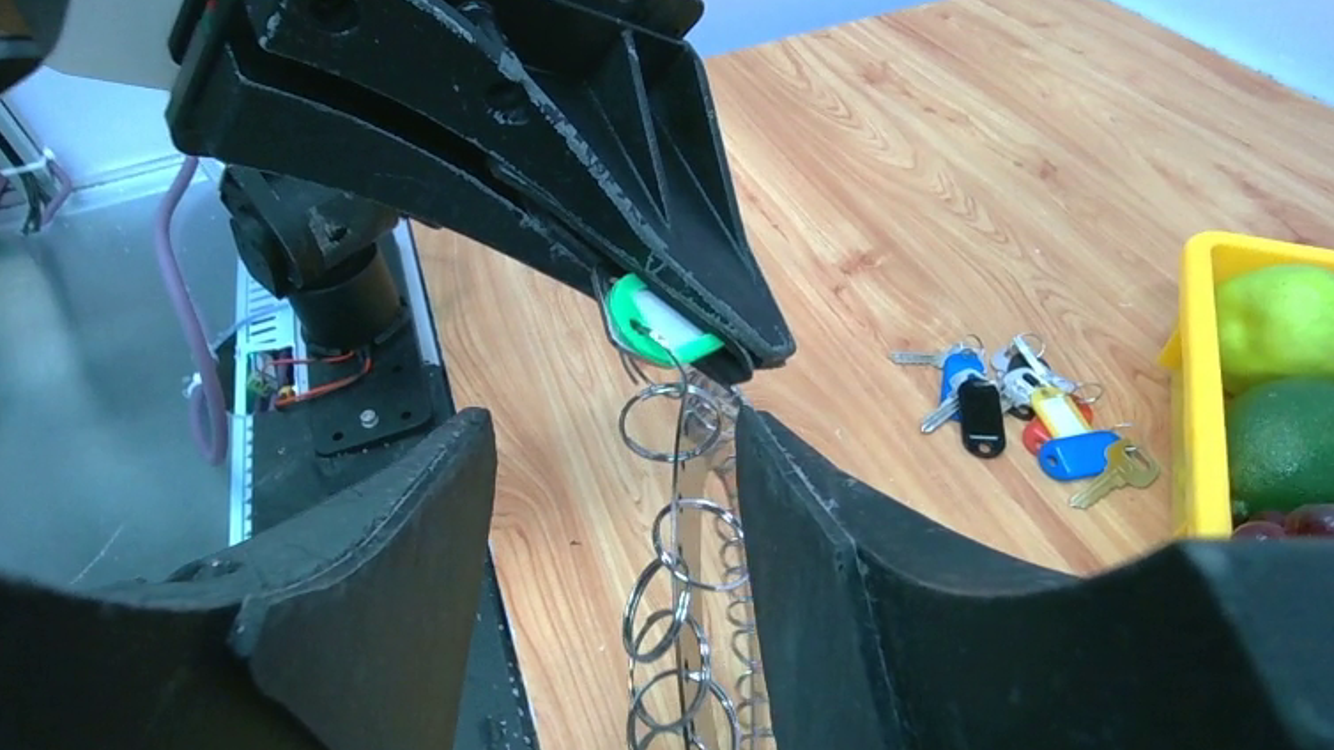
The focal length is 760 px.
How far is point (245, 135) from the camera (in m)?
0.14
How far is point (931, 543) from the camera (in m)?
0.08
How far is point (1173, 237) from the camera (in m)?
0.50
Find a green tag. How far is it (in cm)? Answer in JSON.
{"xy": [660, 336], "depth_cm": 15.3}
